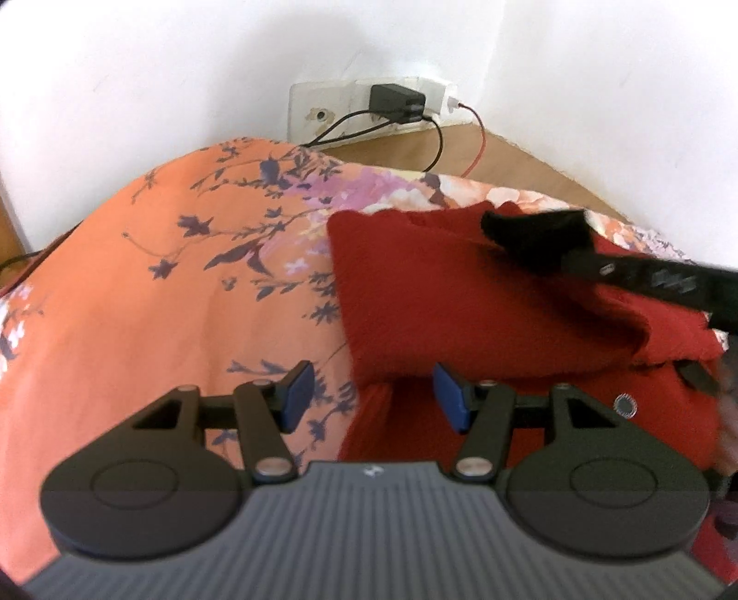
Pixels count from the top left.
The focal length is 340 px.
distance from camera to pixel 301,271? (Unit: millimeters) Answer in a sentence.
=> The camera sees pixel 301,271 at a depth of 270 millimeters.
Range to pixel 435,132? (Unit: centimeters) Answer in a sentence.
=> From the lens, pixel 435,132 is about 56.4 centimeters away.
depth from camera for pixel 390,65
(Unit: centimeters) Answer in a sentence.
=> Along the camera's viewing axis, pixel 390,65 is 42.1 centimeters out.
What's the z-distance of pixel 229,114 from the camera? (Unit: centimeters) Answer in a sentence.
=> Pixel 229,114 is at a depth of 31.8 centimeters.
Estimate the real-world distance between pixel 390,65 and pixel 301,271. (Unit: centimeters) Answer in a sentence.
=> The distance separating pixel 390,65 and pixel 301,271 is roughly 34.8 centimeters.
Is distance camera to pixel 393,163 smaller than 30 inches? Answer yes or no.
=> Yes.
